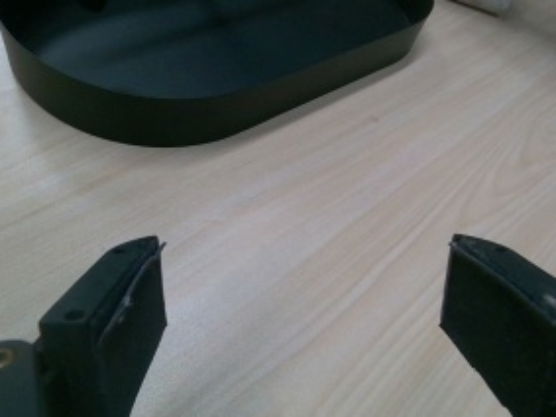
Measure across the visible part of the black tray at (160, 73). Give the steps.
Real span ~ 20.4 cm
Edge pixels: (14, 72), (372, 72)
Span in the image = 372 - 14 = 358 px
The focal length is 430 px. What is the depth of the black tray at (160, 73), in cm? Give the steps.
Distance from the camera = focal length * real span / span in the image = 430 * 20.4 / 358 = 24.5 cm
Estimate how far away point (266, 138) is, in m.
0.225
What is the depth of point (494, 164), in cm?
25.6
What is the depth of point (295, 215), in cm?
20.0
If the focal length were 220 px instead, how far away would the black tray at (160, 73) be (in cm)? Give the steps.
Distance from the camera = focal length * real span / span in the image = 220 * 20.4 / 358 = 12.5 cm
